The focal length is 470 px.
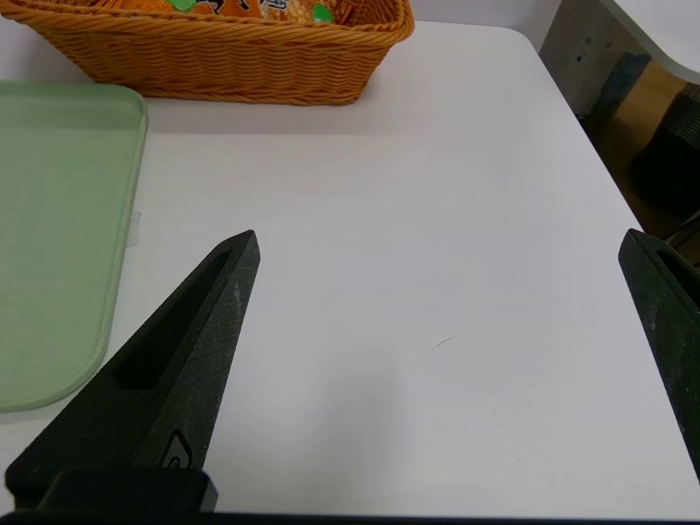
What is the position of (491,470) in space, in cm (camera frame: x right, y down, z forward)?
(8.0, 11.8, 26.0)

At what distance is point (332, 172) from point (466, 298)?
0.151m

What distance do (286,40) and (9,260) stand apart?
23.3cm

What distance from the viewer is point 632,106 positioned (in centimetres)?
183.5

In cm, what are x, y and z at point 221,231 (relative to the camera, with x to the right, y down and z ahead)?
(-9.0, -2.2, 34.4)

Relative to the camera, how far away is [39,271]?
31.2cm

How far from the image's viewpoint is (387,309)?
12.49 inches

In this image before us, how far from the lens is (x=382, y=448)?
0.264 meters

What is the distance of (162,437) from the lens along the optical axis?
0.073 m

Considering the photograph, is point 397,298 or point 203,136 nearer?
point 397,298

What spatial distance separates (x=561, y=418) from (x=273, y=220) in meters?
0.237

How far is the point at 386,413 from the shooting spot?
27.5 centimetres

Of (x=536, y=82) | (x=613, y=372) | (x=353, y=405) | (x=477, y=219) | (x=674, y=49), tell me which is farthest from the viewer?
(x=674, y=49)

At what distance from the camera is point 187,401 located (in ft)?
0.266

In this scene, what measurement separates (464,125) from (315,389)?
0.956 ft

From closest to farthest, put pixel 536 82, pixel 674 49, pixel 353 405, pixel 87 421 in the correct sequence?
pixel 87 421 < pixel 353 405 < pixel 536 82 < pixel 674 49

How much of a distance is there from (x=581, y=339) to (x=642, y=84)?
6.990 feet

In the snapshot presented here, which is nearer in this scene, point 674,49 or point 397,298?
point 397,298

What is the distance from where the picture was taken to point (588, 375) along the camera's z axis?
298 mm

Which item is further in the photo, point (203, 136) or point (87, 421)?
point (203, 136)

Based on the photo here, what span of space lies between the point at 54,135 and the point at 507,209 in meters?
0.359

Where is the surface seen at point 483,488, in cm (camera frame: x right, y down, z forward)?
(7.4, 12.5, 25.4)

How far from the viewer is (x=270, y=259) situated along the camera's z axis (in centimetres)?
33.3
